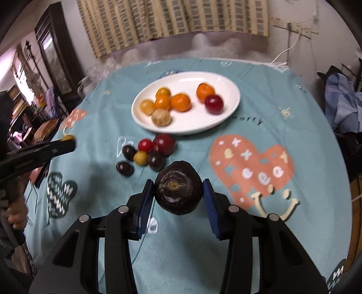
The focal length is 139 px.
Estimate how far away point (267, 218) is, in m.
0.062
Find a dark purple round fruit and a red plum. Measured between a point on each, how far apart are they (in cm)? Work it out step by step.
Dark purple round fruit: at (178, 188), depth ≈ 11.0 cm
Red plum: at (214, 103), depth ≈ 25.8 cm
Difference across the image ≈ 13.8 cm
Depth difference = 25.8 - 11.0 = 14.8 cm
Distance = √(difference across the image² + depth difference²) = √(13.8² + 14.8²) = 20.2 cm
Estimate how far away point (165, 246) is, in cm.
15.3
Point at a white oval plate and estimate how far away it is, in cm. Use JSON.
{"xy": [226, 83], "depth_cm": 31.4}
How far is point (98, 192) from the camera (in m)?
0.221
